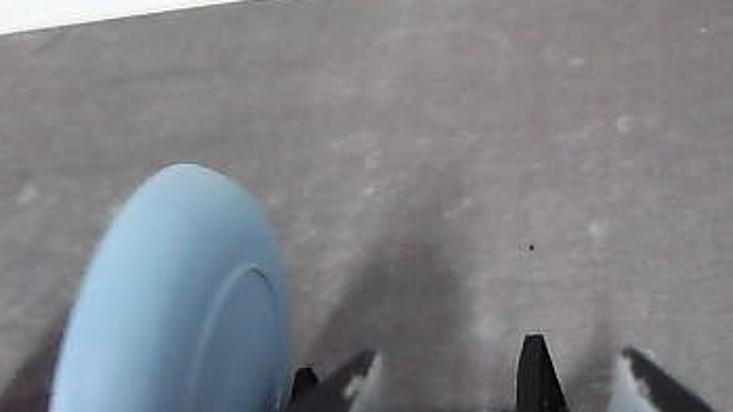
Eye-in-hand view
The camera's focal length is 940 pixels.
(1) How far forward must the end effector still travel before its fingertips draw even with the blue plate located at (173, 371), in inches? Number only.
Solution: 5.9
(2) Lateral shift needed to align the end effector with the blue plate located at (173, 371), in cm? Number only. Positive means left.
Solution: 10.5
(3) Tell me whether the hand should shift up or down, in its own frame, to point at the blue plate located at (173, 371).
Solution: down
